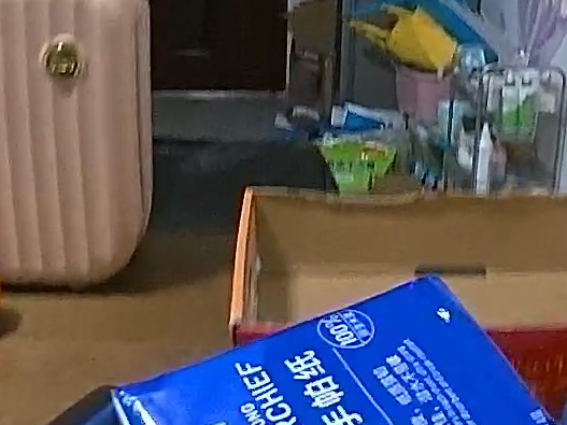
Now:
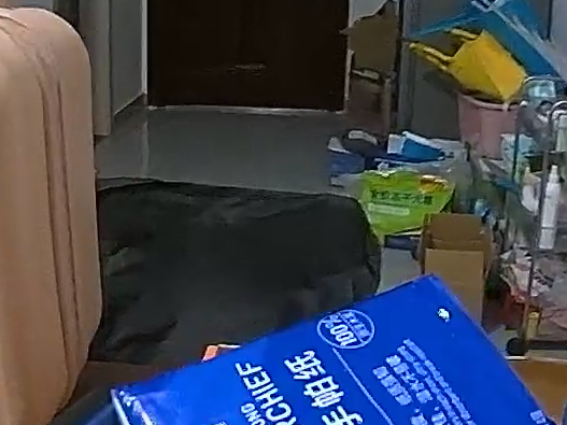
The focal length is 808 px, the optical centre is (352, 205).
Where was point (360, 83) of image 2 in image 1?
[301, 63]
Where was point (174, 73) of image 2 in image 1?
hidden
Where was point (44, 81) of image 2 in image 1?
[139, 8]
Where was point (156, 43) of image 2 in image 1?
hidden
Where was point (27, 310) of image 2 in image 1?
[124, 165]
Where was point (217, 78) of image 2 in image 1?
[164, 64]
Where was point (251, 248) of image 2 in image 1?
[227, 189]
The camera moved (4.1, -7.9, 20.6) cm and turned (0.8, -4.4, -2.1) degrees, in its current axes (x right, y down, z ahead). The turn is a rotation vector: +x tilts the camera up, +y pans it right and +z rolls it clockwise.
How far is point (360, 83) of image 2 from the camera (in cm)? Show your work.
In image 1: (301, 63)
Lens distortion: small
Corrected for the turn = (301, 63) rotated by (-0.8, 4.4, 2.1) degrees = (368, 74)
Shift in y = 74 − 83 = -9 px, too small to triangulate
Depth by eye ≈ 455.0 cm
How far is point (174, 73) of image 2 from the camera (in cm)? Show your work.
In image 1: hidden, so can't triangulate
Depth by eye ≈ 475.8 cm
